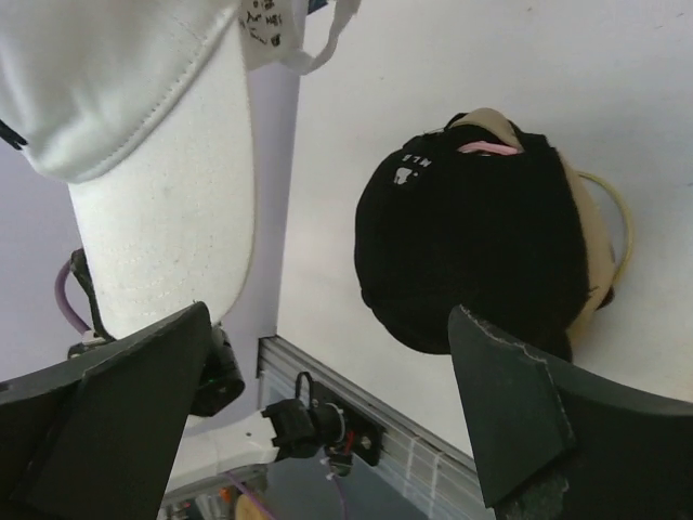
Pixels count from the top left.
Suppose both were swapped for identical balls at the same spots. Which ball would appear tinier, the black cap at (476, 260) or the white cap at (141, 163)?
the black cap
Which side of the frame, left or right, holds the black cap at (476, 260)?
right
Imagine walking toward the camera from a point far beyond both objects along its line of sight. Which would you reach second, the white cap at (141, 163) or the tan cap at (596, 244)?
the white cap
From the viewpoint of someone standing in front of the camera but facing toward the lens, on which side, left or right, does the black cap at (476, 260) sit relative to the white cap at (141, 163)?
left
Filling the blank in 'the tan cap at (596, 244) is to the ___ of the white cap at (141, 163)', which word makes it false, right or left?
left
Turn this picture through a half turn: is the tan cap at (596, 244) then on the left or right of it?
left
